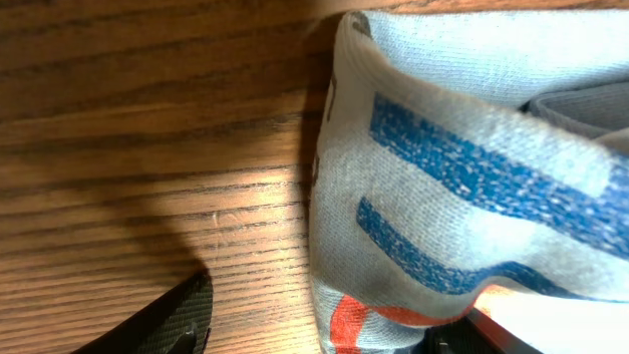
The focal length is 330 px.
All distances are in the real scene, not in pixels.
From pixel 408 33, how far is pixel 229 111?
0.039 metres

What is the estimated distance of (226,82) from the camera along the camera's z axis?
6.5 centimetres

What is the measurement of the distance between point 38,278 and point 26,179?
0.105 ft

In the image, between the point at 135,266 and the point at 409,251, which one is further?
the point at 135,266

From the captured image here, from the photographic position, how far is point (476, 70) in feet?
0.213

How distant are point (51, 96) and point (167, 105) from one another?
20 millimetres

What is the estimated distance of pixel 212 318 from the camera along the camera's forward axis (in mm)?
106

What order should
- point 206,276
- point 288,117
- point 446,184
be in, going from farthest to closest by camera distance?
point 206,276 → point 288,117 → point 446,184

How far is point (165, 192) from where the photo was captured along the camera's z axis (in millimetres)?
77

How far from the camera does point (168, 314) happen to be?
7.0cm

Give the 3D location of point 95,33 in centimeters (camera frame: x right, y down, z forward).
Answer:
(-3.8, -2.5, 5.7)

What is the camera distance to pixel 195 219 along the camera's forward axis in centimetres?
8.3

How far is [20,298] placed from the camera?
87mm

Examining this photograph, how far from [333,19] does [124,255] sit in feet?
0.254

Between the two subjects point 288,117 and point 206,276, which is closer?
point 288,117

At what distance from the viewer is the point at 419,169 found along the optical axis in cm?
5.1

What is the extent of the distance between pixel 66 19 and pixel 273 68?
3.6 centimetres

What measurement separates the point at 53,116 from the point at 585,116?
107mm

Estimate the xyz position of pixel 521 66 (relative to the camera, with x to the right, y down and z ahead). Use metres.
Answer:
(0.042, -0.022, 0.065)

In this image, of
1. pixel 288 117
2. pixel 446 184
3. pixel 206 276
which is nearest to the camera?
pixel 446 184

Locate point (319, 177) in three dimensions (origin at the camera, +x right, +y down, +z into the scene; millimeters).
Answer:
(1, 0, 66)

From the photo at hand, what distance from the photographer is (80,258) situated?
3.28 inches
